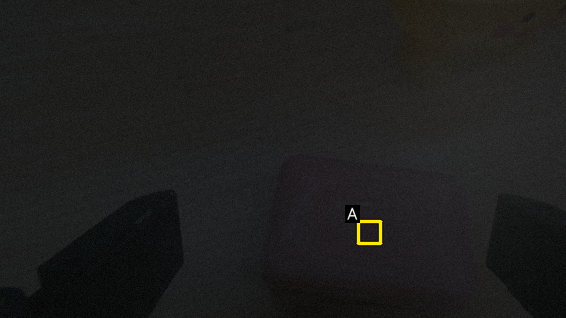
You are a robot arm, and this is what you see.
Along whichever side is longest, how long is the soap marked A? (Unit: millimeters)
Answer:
74mm
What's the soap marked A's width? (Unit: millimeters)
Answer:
51mm
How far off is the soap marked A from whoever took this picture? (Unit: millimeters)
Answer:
120mm
